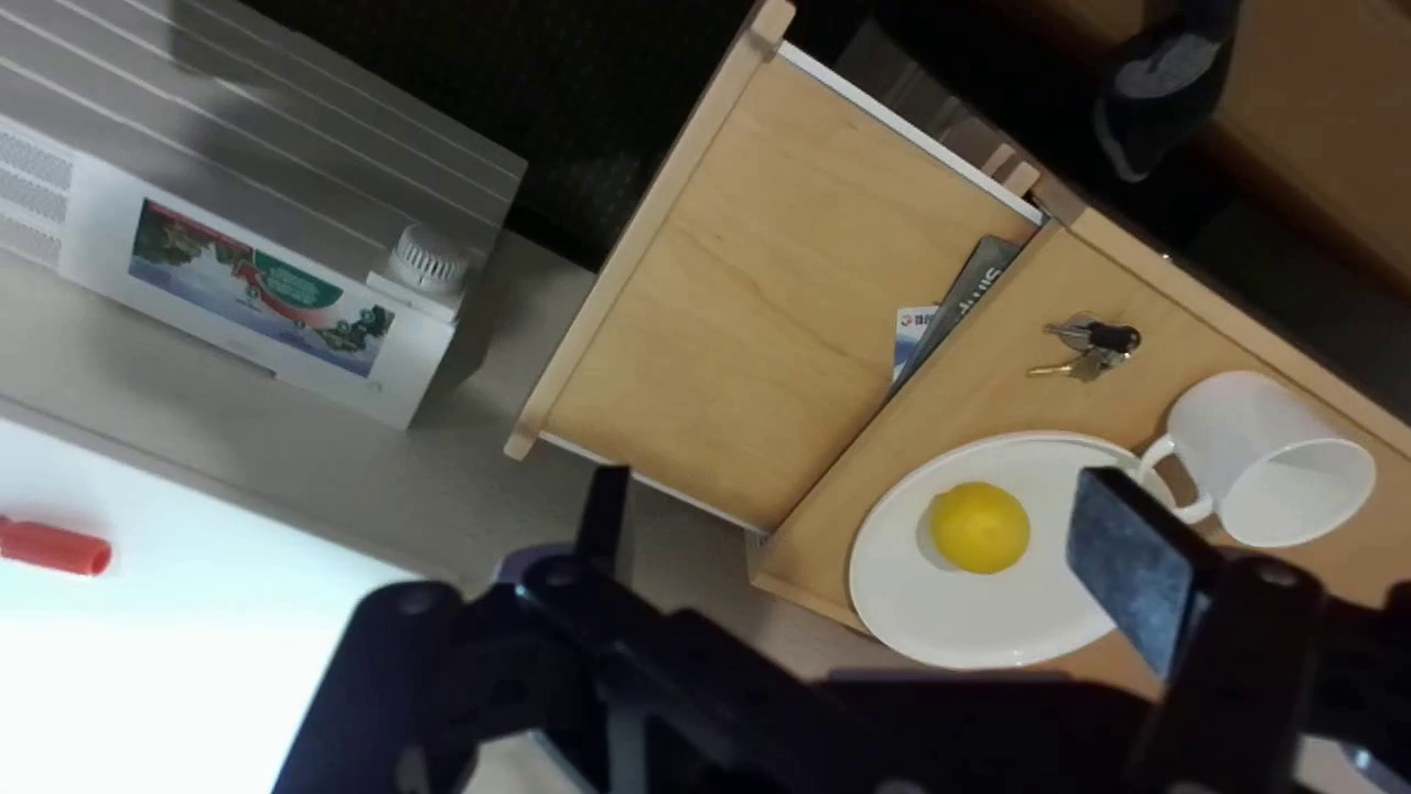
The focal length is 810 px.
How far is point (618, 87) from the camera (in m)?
1.188
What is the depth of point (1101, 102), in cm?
54.3
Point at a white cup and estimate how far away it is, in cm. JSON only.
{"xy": [1247, 452], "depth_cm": 53.8}
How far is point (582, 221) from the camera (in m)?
1.291
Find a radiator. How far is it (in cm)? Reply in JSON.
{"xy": [276, 277], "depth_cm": 68.1}
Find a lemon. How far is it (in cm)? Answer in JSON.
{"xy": [979, 527], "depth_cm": 61.1}
